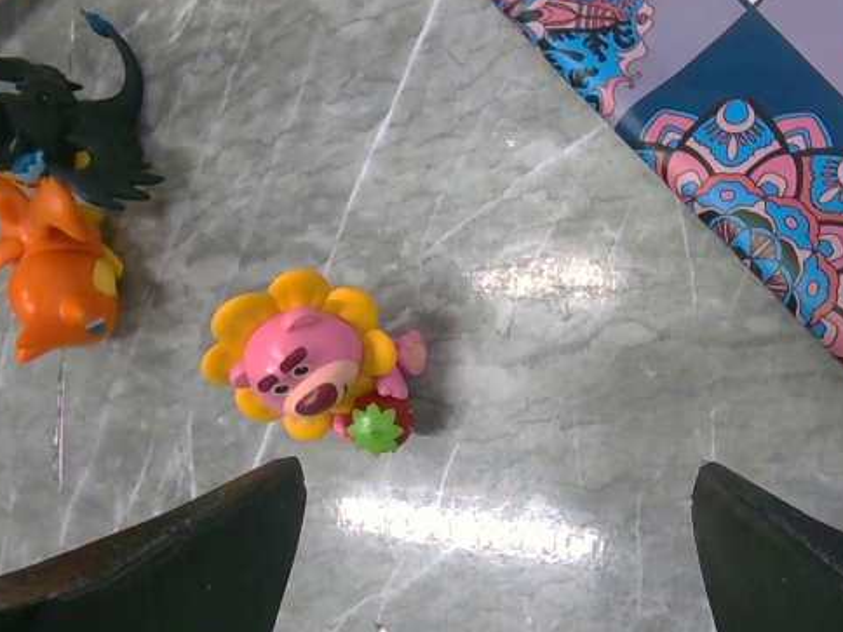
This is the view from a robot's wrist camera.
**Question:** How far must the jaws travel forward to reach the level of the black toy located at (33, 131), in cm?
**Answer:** approx. 14.5 centimetres

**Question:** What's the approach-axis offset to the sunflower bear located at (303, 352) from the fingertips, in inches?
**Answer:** approx. 2.1 inches

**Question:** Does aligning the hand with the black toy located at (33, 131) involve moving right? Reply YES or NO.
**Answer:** NO

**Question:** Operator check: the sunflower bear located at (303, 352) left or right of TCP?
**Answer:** left

